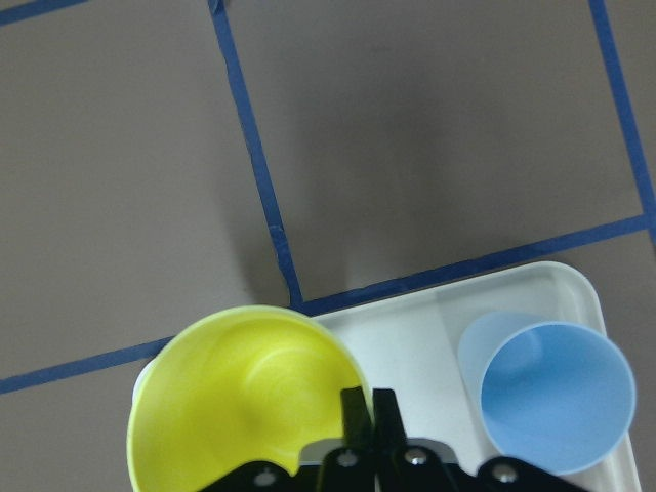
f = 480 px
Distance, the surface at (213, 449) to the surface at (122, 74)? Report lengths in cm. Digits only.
23.7
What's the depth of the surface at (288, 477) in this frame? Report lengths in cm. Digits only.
11.0
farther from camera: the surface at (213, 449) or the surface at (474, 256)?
surface at (474, 256)
